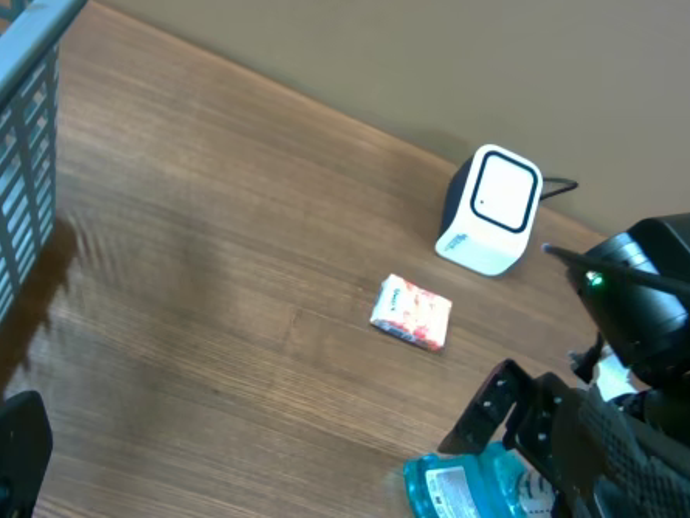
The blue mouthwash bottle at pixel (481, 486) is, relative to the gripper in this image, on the right.
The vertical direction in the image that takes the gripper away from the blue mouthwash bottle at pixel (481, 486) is up.
